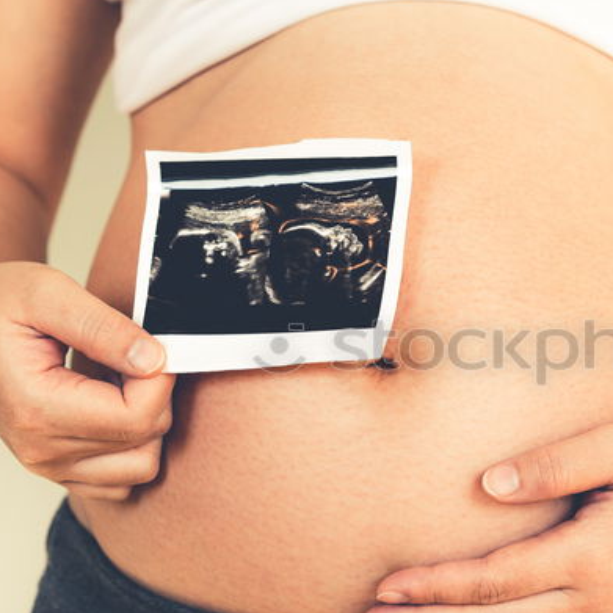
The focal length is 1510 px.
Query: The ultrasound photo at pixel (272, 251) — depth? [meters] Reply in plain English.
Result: The estimated depth of the ultrasound photo at pixel (272, 251) from the camera is 0.61 meters.
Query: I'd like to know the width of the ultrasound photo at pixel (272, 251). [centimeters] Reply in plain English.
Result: Side to side, the width of the ultrasound photo at pixel (272, 251) is about 11 centimeters.
